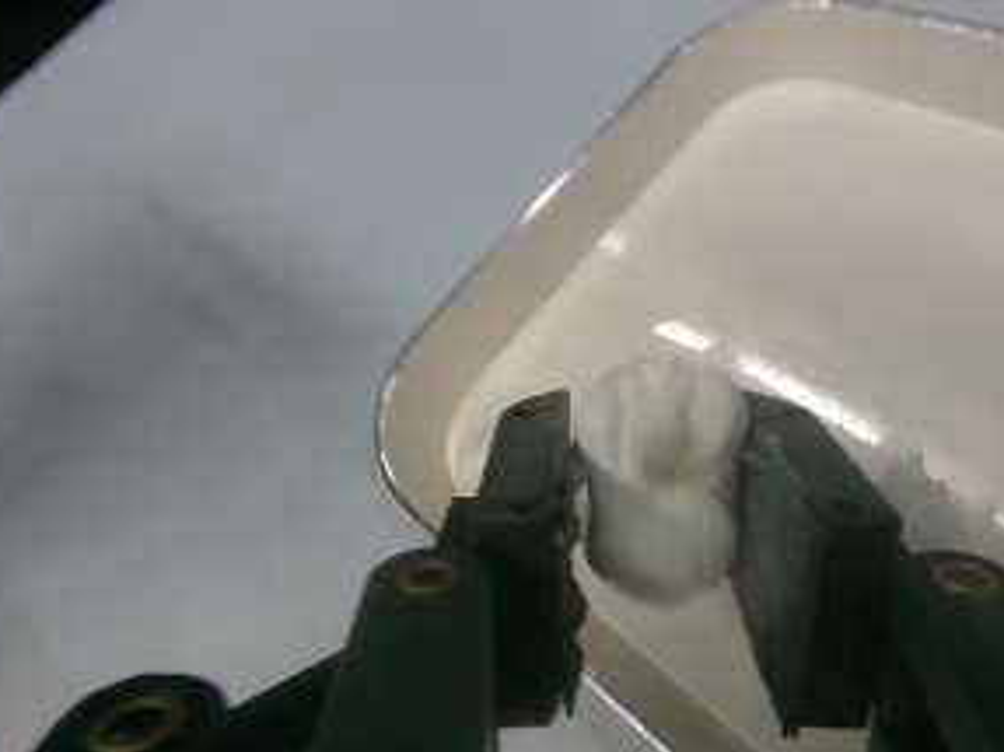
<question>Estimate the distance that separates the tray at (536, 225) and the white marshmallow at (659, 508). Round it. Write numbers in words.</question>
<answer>Four inches</answer>
